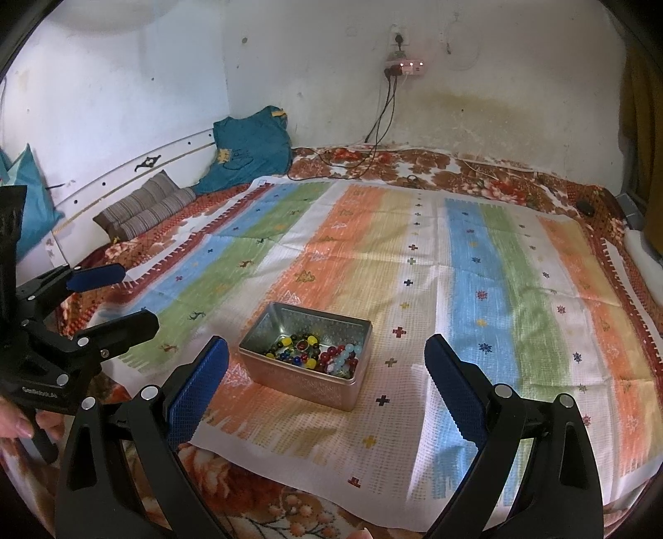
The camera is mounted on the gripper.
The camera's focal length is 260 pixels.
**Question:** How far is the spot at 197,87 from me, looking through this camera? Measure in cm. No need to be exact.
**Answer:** 92 centimetres.

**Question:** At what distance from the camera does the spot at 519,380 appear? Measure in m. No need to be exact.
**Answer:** 0.26 metres.

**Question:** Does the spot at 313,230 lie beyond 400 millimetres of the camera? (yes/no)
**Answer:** Yes.

